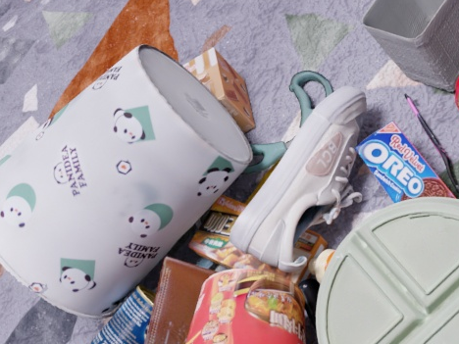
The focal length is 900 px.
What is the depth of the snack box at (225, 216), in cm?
103.0
